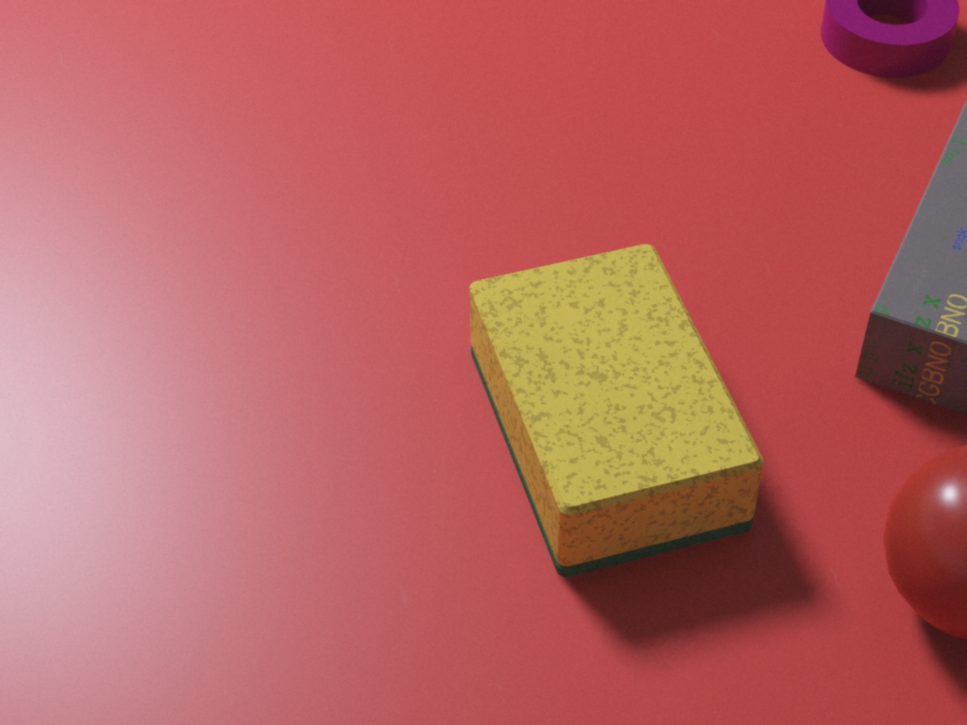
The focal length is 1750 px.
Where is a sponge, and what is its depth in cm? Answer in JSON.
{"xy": [612, 410], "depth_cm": 61.5}
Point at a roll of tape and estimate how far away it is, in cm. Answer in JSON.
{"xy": [887, 41], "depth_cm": 78.2}
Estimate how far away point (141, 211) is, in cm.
74.0
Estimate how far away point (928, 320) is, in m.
0.645
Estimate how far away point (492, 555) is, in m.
0.623
